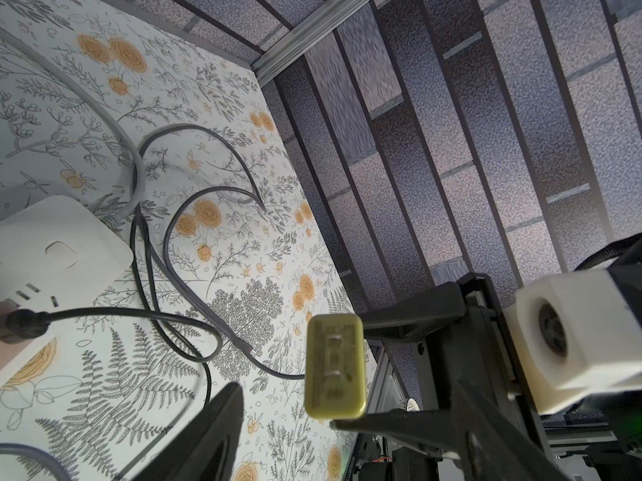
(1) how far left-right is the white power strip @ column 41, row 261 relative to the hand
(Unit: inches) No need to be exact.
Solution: It's 8 in left.
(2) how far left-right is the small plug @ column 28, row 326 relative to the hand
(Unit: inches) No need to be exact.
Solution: It's 6 in left.
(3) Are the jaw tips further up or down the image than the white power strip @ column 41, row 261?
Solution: In the image, the jaw tips appear further down.
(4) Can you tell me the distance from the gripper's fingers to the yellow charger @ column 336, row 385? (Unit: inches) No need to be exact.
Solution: Distance is 1 in.
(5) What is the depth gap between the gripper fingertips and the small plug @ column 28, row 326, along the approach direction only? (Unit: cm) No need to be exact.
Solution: Around 4 cm forward.
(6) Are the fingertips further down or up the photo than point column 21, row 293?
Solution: The fingertips are further down in the photo.
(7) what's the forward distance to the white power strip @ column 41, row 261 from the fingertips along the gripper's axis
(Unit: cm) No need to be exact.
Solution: Roughly 10 cm ahead of the tips.
